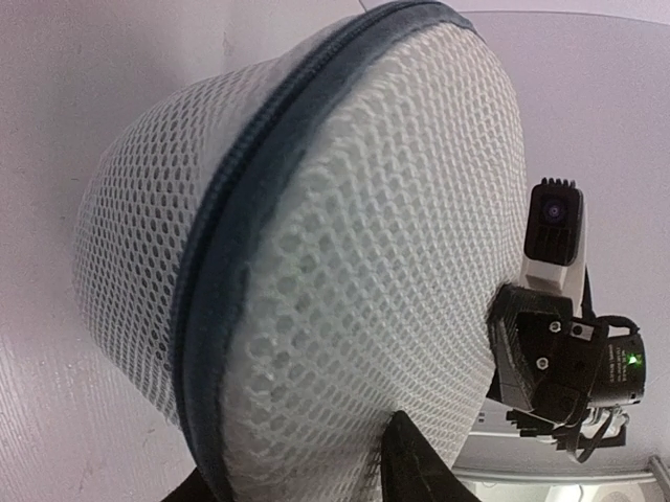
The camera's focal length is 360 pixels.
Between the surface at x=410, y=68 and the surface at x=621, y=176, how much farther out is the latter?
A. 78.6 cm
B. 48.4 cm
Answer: B
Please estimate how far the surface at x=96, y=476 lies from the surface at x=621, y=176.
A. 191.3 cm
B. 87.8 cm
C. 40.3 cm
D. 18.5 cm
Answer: B
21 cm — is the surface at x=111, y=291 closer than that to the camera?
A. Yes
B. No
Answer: A
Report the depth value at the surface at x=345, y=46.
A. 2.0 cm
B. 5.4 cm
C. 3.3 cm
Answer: B
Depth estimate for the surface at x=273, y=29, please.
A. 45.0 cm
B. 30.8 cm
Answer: B
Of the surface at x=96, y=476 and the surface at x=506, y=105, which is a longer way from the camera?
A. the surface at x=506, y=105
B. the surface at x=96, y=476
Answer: B
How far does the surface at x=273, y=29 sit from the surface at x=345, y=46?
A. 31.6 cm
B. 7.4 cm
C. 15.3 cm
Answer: A
